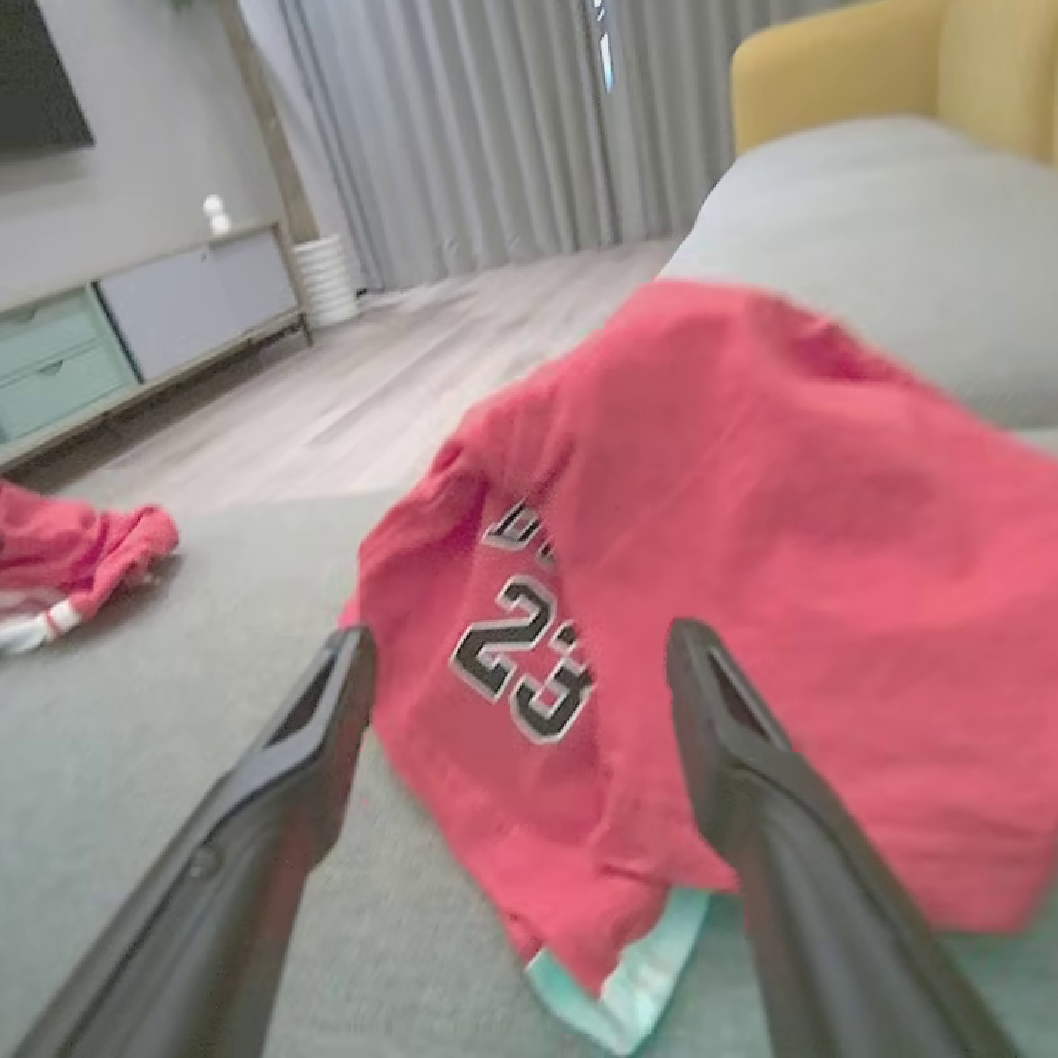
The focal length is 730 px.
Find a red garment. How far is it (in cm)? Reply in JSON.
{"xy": [722, 475], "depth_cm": 17.6}
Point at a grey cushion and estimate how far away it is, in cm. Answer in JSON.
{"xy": [1042, 296], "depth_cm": 51.0}
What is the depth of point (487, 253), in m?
3.60
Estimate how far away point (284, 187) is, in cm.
302.3
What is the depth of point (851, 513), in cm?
17.2
